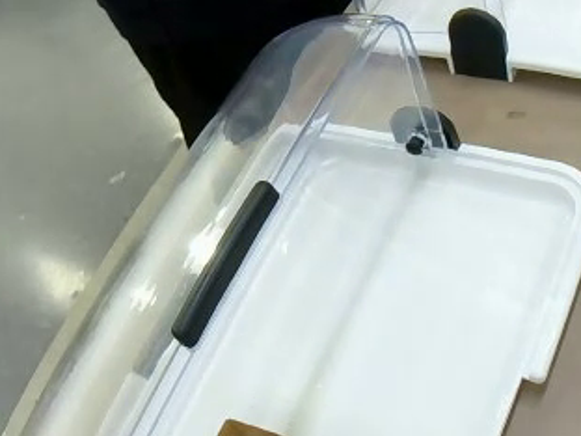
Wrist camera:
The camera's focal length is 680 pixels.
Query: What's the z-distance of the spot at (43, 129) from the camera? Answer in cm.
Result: 248.8 cm
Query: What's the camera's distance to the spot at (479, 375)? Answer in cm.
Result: 44.8 cm
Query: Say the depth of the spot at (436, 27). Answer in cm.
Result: 67.2 cm
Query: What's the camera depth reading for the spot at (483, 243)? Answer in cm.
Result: 50.8 cm
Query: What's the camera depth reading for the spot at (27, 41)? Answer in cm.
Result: 299.5 cm
